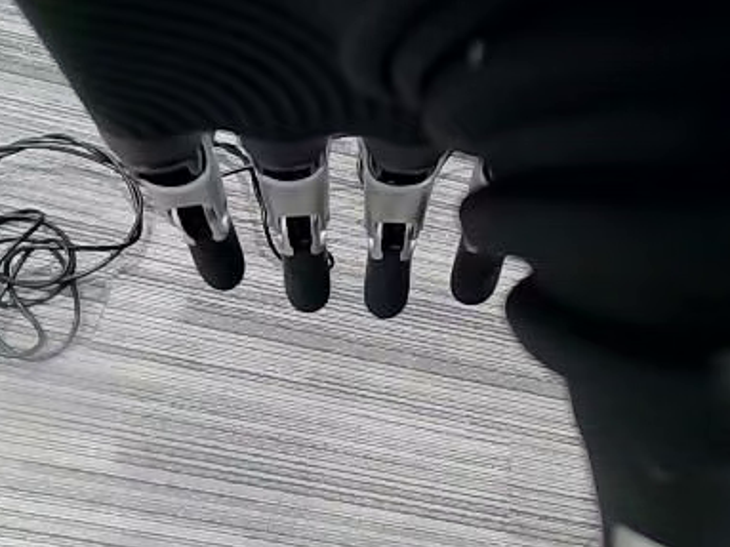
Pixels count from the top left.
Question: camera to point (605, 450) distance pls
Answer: 6.7 cm

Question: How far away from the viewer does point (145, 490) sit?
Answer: 59.7 cm

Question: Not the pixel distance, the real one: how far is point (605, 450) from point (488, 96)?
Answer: 4.1 cm

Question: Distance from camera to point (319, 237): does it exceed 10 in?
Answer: No

